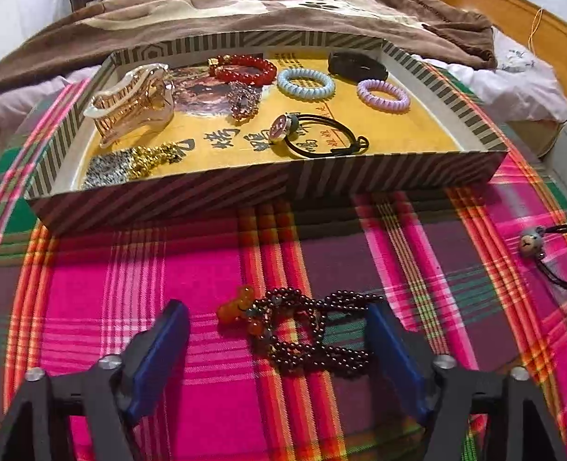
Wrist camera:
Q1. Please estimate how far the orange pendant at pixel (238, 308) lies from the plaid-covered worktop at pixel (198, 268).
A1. About 0.032 m apart.

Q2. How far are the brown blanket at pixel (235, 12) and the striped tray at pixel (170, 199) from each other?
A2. Just about 0.730 m.

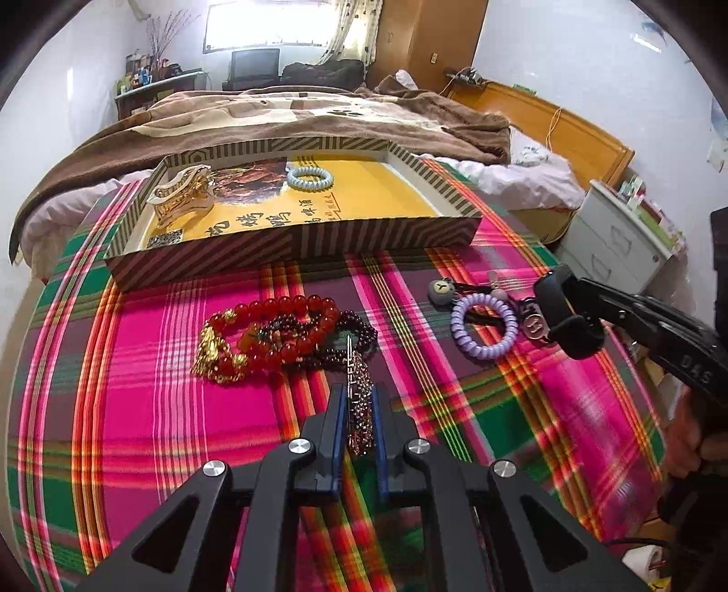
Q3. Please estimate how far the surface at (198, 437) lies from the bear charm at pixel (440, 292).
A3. About 0.179 m apart.

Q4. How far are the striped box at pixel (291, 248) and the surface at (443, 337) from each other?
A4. Just about 0.124 m.

